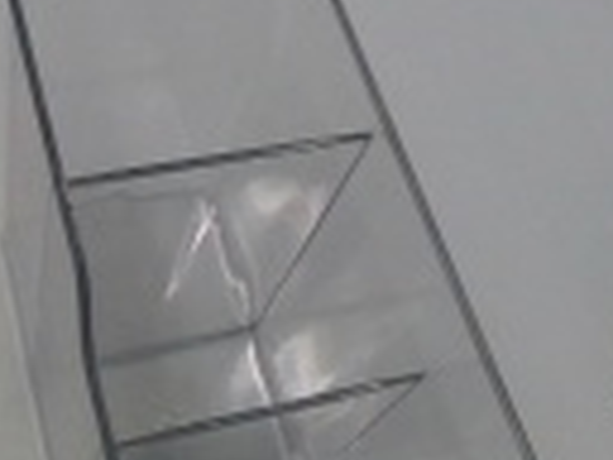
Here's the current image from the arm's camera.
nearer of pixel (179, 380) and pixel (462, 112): pixel (179, 380)
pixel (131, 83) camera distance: 21.7 cm
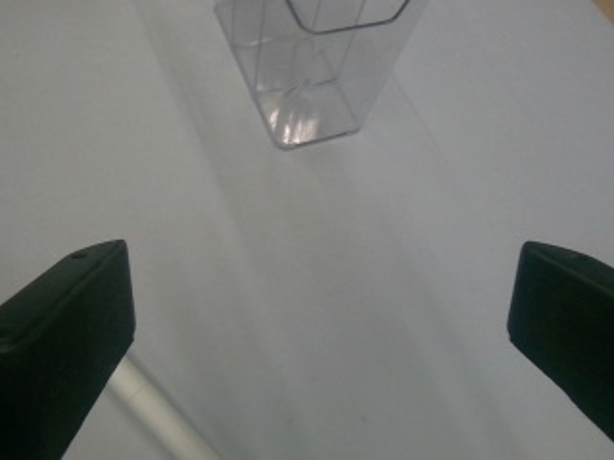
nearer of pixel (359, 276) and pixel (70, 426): pixel (70, 426)
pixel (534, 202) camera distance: 28.1 cm
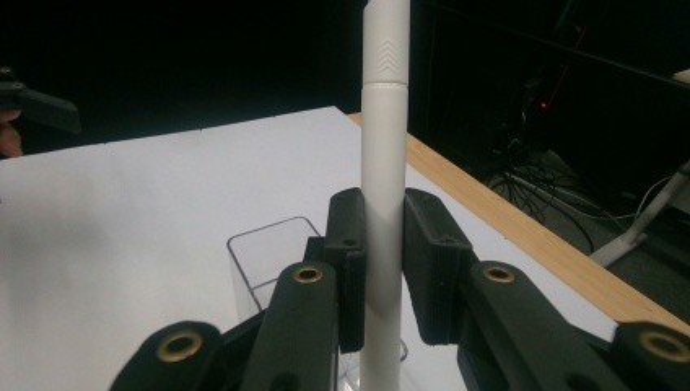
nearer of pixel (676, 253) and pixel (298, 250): pixel (298, 250)
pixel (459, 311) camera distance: 7.4 cm
